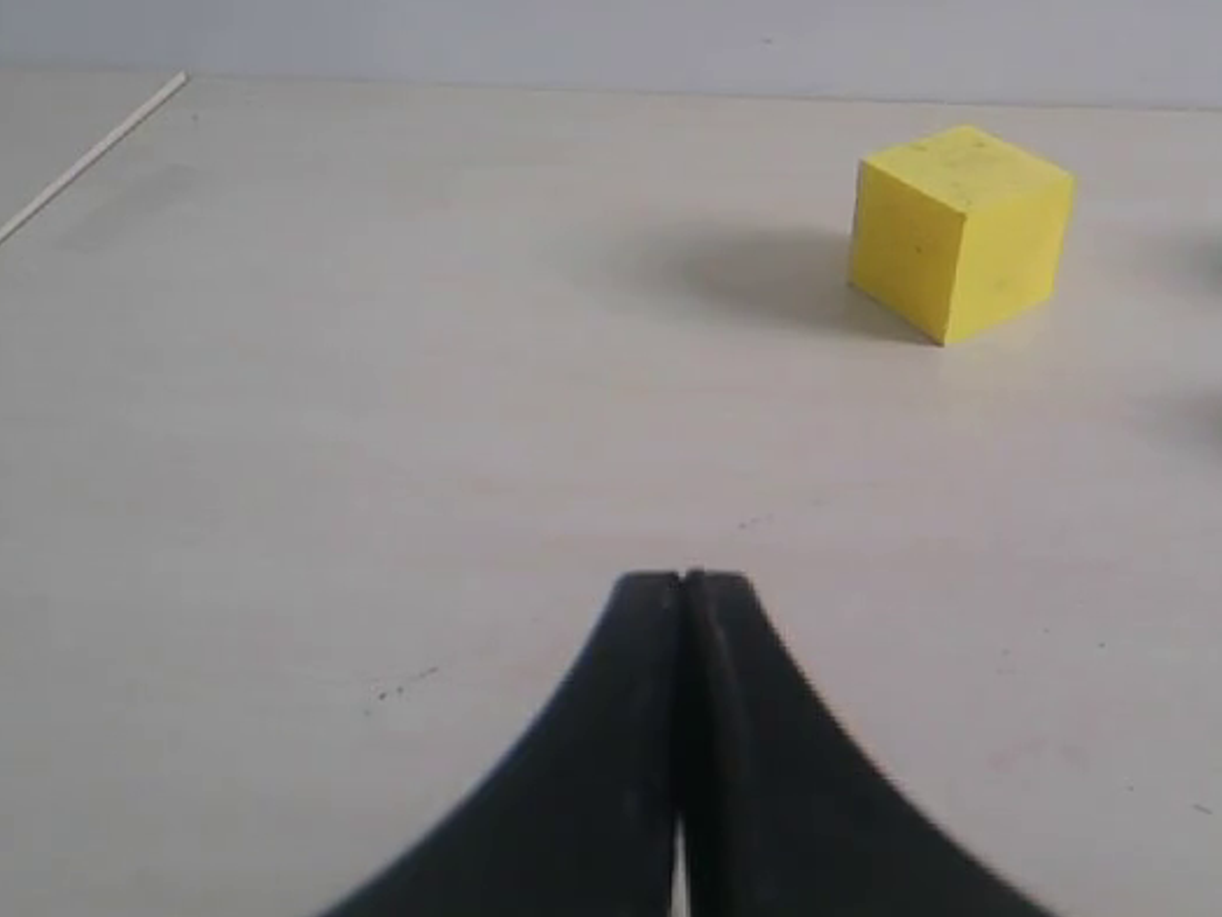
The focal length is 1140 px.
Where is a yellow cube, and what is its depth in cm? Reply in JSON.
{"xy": [961, 215], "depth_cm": 42.5}
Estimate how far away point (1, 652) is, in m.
0.336
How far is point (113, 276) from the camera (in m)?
0.507
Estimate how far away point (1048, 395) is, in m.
0.431
